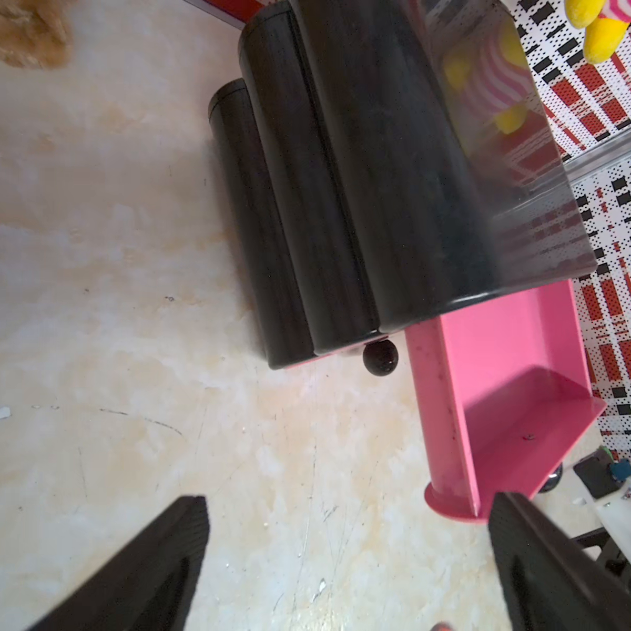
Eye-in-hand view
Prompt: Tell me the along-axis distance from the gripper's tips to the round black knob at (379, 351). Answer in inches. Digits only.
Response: 7.5

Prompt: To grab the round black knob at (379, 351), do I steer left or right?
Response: right

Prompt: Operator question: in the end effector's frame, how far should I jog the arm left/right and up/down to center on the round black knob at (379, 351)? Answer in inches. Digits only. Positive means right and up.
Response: [1.1, -2.9]

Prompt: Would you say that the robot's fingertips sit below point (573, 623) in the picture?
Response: no

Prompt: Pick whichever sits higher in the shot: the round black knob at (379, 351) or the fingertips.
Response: the round black knob at (379, 351)

